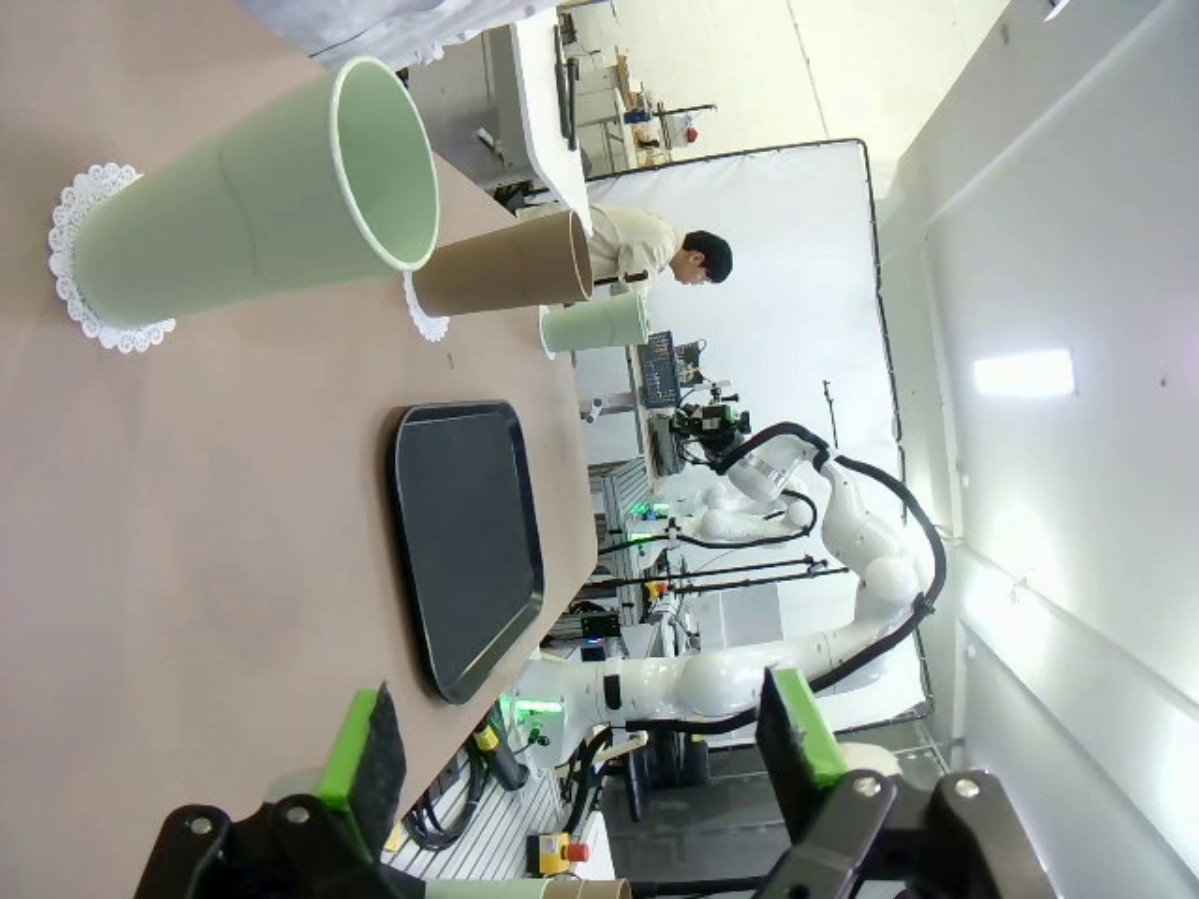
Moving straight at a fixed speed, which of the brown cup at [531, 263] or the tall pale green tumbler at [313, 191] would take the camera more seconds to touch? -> the brown cup
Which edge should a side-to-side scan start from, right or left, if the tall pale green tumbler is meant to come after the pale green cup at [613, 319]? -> right
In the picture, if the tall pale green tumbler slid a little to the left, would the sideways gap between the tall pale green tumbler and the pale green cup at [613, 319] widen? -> yes
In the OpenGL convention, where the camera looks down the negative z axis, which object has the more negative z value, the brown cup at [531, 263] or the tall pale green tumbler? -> the brown cup
